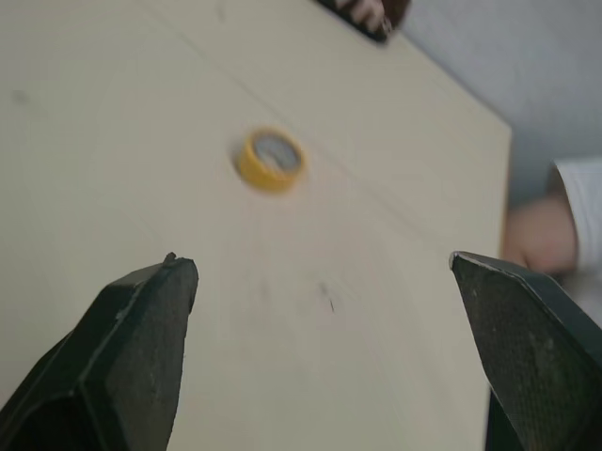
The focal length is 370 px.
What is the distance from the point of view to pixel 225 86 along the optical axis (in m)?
0.305

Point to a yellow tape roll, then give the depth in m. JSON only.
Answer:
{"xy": [272, 159], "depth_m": 0.257}

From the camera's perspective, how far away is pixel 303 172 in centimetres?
29.1

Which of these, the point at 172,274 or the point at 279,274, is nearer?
the point at 172,274

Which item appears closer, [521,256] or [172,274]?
[172,274]

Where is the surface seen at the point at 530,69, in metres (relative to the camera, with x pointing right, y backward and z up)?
(0.354, -0.556, 0.238)

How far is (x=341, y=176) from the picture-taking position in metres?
0.312

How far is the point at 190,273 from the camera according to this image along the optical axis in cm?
9.6

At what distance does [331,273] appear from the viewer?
24.4 centimetres

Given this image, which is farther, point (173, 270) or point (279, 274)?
point (279, 274)

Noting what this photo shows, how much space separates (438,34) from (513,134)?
0.206 meters

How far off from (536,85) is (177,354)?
66.8cm

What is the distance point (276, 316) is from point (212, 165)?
0.358 ft

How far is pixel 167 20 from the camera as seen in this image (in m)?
0.322

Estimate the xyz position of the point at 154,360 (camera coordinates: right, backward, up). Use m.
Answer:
(-0.027, -0.069, -0.025)

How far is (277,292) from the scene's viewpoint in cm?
21.7

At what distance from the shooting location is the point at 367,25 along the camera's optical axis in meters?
0.500

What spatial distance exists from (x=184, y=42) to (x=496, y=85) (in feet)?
1.637
